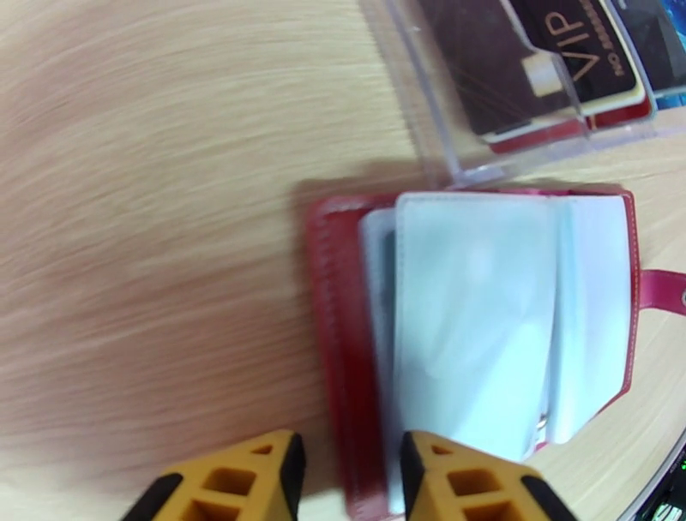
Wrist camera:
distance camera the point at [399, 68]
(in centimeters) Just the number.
9.5
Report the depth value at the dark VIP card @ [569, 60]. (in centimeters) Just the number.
6.3
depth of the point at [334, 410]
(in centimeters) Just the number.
9.0
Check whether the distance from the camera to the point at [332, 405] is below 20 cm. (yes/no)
yes
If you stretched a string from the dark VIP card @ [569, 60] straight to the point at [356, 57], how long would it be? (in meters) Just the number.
0.061
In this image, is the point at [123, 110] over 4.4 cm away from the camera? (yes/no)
yes
